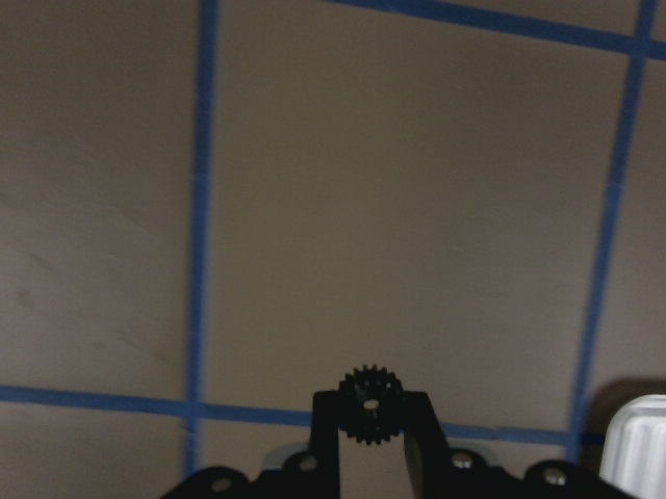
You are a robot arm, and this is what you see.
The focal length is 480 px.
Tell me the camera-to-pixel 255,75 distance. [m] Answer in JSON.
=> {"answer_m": 0.258}
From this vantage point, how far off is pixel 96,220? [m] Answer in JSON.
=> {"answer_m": 0.266}
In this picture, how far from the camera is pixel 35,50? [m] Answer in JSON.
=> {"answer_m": 0.248}
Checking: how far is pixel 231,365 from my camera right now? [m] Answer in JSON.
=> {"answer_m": 0.287}
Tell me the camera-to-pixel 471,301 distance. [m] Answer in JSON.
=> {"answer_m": 0.290}
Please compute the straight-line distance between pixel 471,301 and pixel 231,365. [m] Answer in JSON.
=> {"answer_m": 0.148}
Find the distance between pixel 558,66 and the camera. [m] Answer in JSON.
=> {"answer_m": 0.268}
